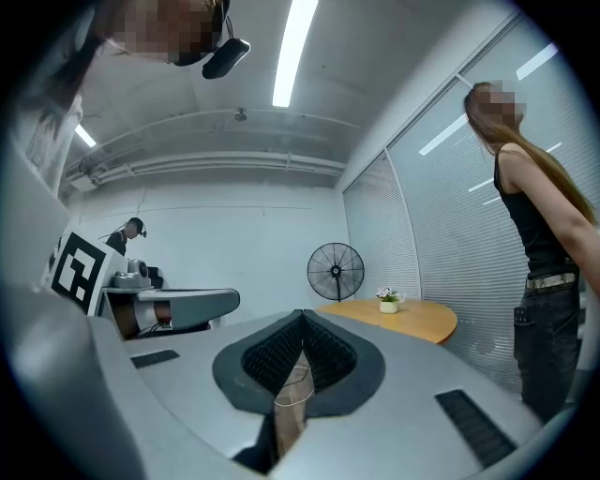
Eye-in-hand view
depth reading for the spot at <376, 268> ... 1.6 m.
the spot at <363, 158>/the spot at <408, 307> closer to camera ... The spot at <408, 307>.
can see the small flower pot ... Yes.
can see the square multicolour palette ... No.
depth at the round orange bench @ <418, 321> ... 0.6 m.
